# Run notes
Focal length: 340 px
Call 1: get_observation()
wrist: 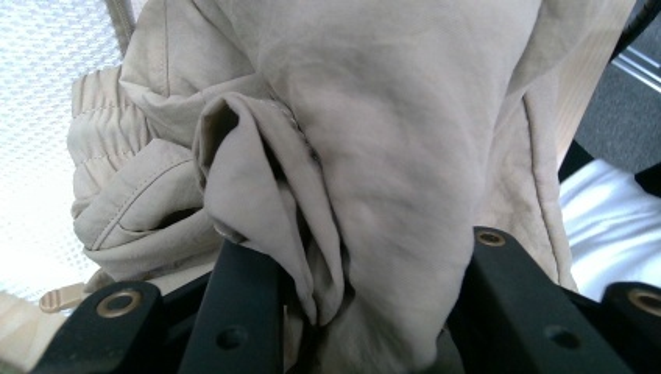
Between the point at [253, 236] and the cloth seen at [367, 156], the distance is 0.029 m.
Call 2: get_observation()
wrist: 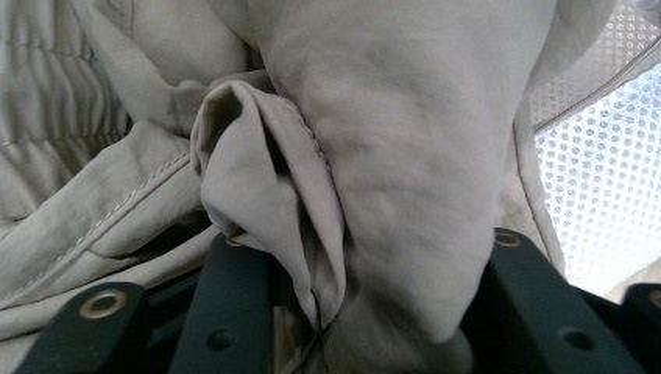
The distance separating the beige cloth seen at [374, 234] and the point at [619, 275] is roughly 0.169 m.
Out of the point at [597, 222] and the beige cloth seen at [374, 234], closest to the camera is the beige cloth seen at [374, 234].
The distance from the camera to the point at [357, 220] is 0.066 m.
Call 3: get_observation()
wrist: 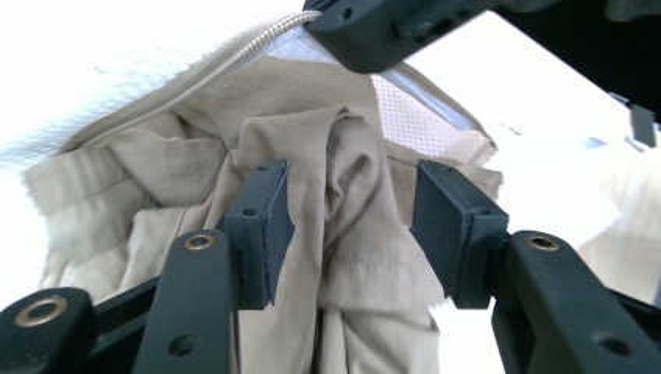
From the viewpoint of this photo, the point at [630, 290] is 0.246 m away.
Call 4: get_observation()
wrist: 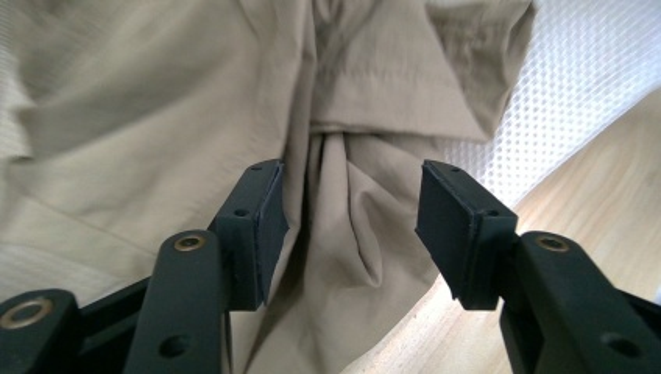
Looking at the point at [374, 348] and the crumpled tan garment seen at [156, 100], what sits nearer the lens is the crumpled tan garment seen at [156, 100].
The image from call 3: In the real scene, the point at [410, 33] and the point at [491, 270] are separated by 0.058 m, point to point.
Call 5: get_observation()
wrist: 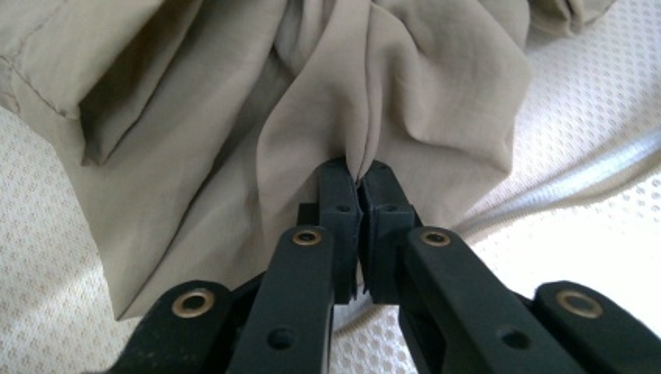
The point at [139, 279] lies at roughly 0.088 m from the camera.
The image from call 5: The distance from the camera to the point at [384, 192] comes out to 0.076 m.
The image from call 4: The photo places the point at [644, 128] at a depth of 0.229 m.
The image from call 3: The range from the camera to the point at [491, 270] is 0.073 m.
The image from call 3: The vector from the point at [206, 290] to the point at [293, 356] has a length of 0.091 m.
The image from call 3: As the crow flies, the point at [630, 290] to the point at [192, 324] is 0.315 m.
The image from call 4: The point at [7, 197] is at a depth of 0.122 m.
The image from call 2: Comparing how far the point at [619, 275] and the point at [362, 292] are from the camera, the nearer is the point at [362, 292].
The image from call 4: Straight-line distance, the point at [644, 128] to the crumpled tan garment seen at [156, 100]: 0.298 m.
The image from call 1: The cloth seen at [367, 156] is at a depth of 0.066 m.
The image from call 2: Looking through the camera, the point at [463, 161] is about 0.061 m away.
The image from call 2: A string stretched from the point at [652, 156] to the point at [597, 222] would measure 0.053 m.
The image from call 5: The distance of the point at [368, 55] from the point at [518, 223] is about 0.073 m.
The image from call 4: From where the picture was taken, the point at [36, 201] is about 0.123 m away.
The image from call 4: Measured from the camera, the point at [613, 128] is 0.225 m away.
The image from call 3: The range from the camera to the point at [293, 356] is 0.133 m.
